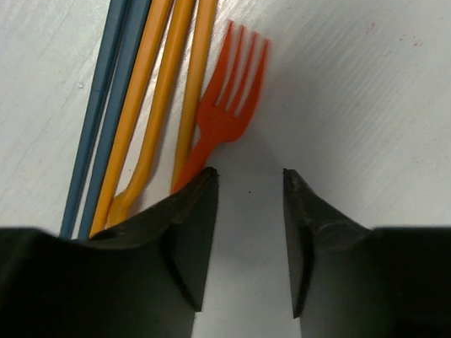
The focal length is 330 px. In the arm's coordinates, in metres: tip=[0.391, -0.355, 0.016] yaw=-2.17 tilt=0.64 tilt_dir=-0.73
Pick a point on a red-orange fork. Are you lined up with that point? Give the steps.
Red-orange fork: at (228, 106)
Spot straight below the gripper: (249, 174)
Gap right in the picture ~ -0.008 m
Gap up in the picture ~ 0.032 m
Picture right, in the arm's axes = (cos(yaw), sin(yaw)) = (cos(-2.17), sin(-2.17)) = (-0.564, -0.826)
Picture up, in the arm's axes = (-sin(yaw), cos(yaw)) = (0.826, -0.564)
Move = gap right * picture right + gap up * picture up = -0.008 * (-0.564, -0.826) + 0.032 * (0.826, -0.564) = (0.031, -0.011) m
New position = tip + move = (0.391, -0.355) + (0.031, -0.011) = (0.422, -0.366) m
Distance to move = sqrt(0.031**2 + (-0.011)**2) = 0.033 m
Lined up (within 0.02 m)? 0.033 >= 0.02, so no
